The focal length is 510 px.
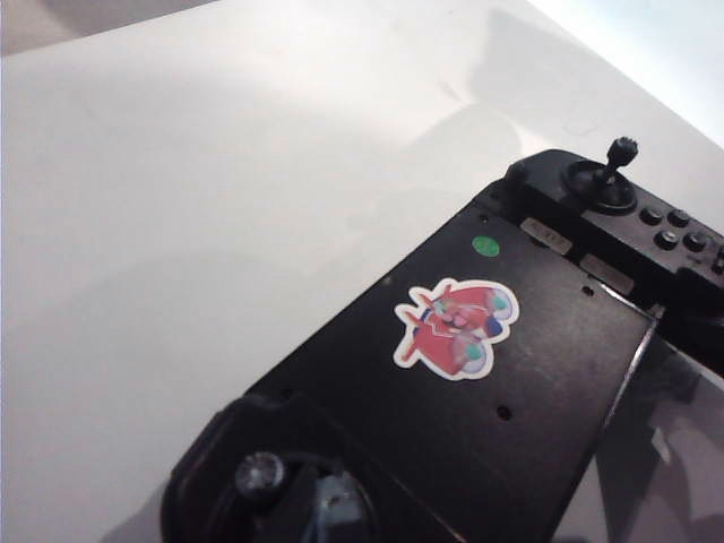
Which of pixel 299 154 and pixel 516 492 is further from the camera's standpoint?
pixel 299 154

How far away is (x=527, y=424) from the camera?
0.481ft

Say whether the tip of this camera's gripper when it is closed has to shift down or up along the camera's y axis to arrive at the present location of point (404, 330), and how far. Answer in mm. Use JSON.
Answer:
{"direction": "up", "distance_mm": 20}

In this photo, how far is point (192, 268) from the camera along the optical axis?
0.17 metres

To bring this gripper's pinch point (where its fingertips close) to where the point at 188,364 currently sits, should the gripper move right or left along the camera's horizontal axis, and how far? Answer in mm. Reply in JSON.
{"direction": "left", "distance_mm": 46}

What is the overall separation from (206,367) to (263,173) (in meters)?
0.09

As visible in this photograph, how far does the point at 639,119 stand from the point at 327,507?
0.35 metres

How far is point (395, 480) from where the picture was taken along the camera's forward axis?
4.86 inches

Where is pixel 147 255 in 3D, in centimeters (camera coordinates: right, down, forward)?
(-7.4, -0.6, 17.0)

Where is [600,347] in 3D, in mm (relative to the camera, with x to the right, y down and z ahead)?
(76, 25, 171)

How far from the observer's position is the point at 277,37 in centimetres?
26.0

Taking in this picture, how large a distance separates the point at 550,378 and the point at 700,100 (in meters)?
0.33

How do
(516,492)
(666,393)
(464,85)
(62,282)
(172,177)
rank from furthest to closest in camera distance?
(464,85)
(666,393)
(172,177)
(62,282)
(516,492)

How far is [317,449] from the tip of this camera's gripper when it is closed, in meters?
0.03

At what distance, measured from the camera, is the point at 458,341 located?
157 mm

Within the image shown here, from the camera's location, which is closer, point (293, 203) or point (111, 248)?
point (111, 248)

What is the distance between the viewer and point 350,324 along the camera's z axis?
0.15 metres

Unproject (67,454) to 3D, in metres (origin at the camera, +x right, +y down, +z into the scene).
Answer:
(-0.078, 0.046, 0.132)

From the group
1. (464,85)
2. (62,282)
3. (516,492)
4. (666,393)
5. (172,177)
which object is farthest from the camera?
(464,85)

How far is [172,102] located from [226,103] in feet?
0.07

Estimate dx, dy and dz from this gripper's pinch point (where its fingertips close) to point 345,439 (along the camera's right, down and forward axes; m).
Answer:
(0.003, 0.003, 0.032)

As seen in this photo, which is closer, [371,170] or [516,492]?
[516,492]

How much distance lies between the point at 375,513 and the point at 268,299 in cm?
8.3

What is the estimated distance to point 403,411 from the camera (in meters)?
0.14

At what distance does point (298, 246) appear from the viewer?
0.19 m

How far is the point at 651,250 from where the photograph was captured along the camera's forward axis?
191 mm

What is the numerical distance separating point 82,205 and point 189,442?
0.09m
